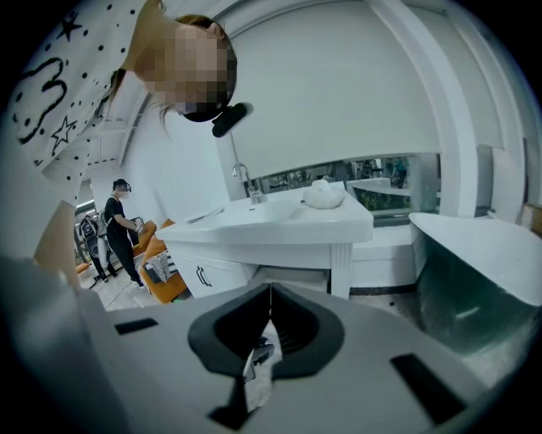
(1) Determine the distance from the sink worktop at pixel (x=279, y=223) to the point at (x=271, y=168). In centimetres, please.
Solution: 76.2 centimeters
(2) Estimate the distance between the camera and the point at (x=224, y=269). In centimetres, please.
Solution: 47.3 centimeters
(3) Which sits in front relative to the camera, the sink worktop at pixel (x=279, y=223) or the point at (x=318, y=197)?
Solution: The sink worktop at pixel (x=279, y=223)
